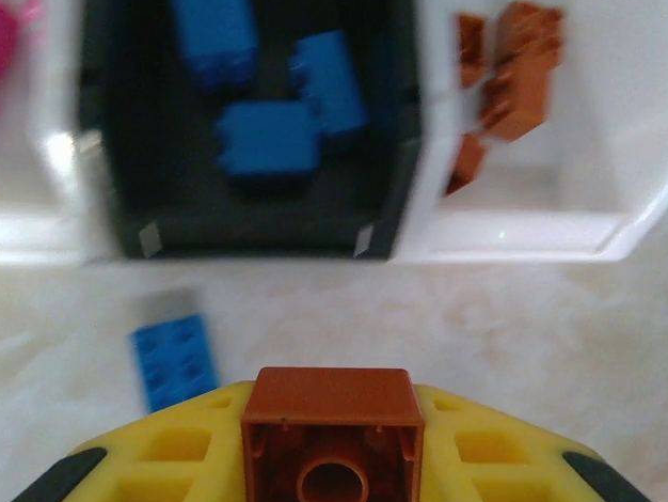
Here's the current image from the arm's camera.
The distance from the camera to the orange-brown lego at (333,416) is 7.0 cm.
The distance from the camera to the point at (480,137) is 23.8 cm.
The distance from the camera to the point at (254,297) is 21.4 cm.
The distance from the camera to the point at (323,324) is 21.8 cm.
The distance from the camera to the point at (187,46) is 18.5 cm.
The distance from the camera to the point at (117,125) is 14.8 cm.
